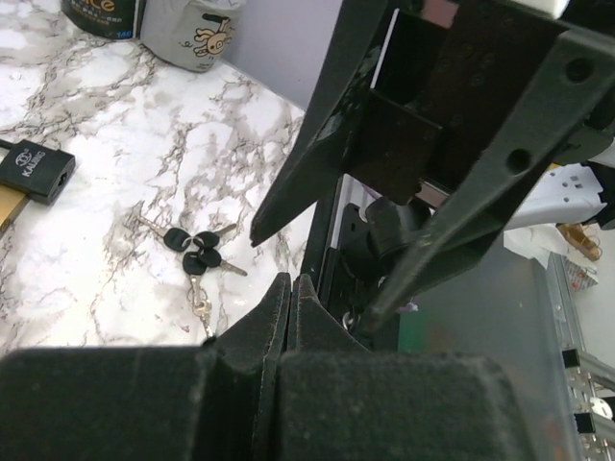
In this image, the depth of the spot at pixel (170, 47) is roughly 51.0 centimetres.
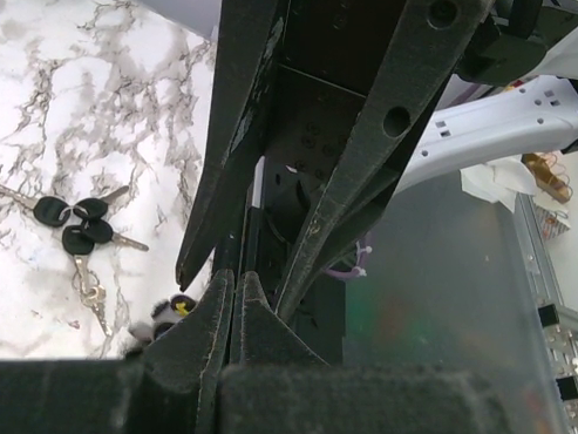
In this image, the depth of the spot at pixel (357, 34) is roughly 15.8 centimetres.
